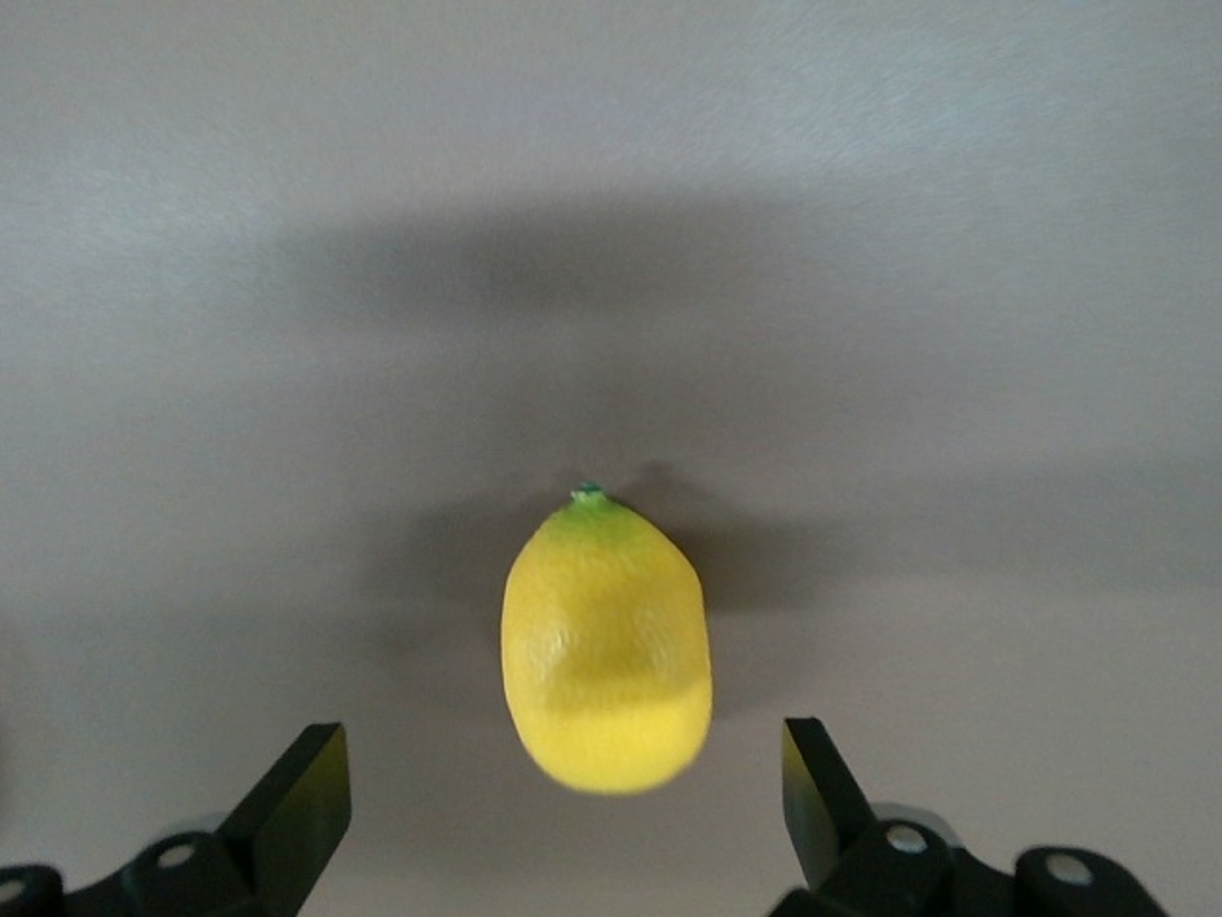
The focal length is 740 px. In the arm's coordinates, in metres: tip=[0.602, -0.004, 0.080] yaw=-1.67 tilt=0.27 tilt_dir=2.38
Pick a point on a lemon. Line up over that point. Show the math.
Lemon: at (606, 646)
Where the gripper would land: (592, 652)
Offset right in the image ~ 0.003 m
Offset up in the image ~ 0.001 m
Image right, in the arm's axes = (cos(yaw), sin(yaw)) = (cos(-1.67), sin(-1.67)) = (-0.099, -0.995)
Image up, in the arm's axes = (-sin(yaw), cos(yaw)) = (0.995, -0.099)
Move = offset right * image right + offset up * image up = 0.003 * (-0.099, -0.995) + 0.001 * (0.995, -0.099) = (0.001, -0.003) m
New position = tip + move = (0.602, -0.004) + (0.001, -0.003) = (0.603, -0.007) m
Length of the move = sqrt(0.001**2 + (-0.003)**2) = 0.003 m
Lined up to begin with (within 0.02 m)? 0.003 < 0.02, so yes
